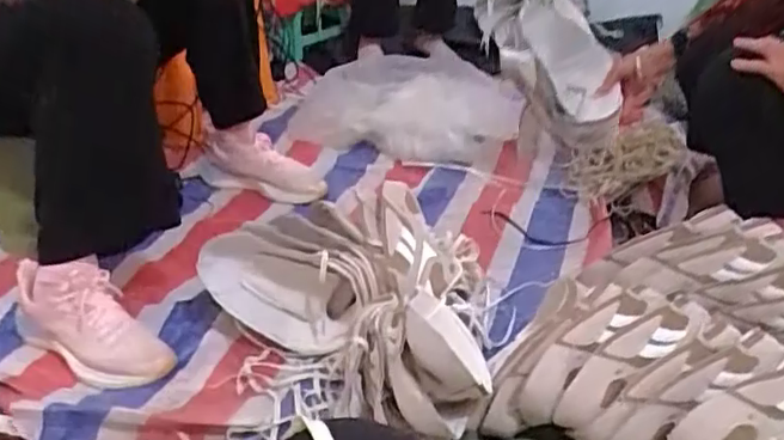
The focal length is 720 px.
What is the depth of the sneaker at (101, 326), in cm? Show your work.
Edges: (25, 259), (130, 387)
Actual span across the line of sight ≈ 23.9 cm
Apparent span = √((130 - 25)² + (387 - 259)²) = 166 px
Distance = focal length · actual span / apparent span = 720 · 23.9 / 166 = 103.7 cm
